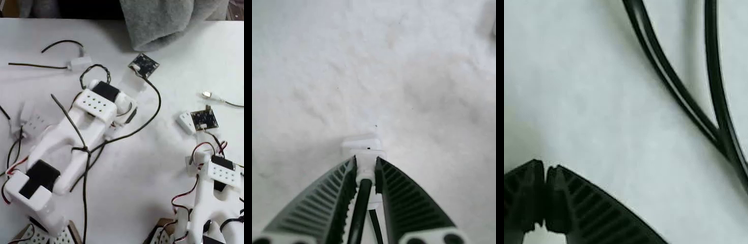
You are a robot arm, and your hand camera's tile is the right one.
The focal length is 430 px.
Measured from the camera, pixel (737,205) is 6 inches away.
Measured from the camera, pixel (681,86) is 5 inches away.
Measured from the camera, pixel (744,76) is 6 inches away.
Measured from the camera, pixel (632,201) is 6 inches away.
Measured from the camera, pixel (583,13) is 5 inches away.
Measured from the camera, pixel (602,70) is 5 inches away.
